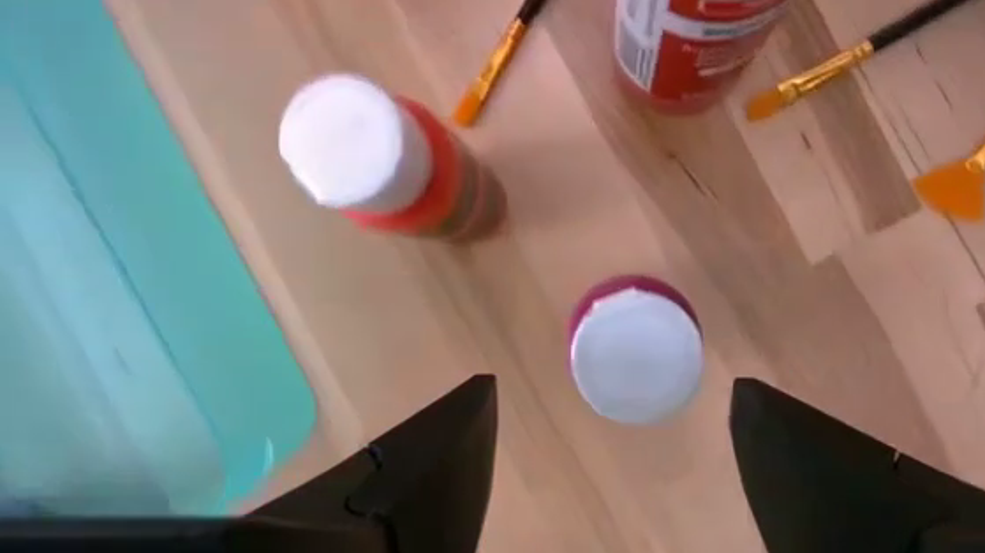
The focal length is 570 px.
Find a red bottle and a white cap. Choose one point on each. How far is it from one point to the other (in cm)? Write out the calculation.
Red bottle: at (381, 155), depth: about 11.7 cm
White cap: at (636, 351), depth: about 11.4 cm
Difference across the image: about 6.6 cm
Depth difference = 11.7 - 11.4 = 0.3 cm
Total distance = sqrt(difference across the image^2 + depth difference^2) = sqrt(6.6^2 + 0.3^2) = 6.6 cm
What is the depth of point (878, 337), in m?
0.206
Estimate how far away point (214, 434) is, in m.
0.226
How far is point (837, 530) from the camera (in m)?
0.072
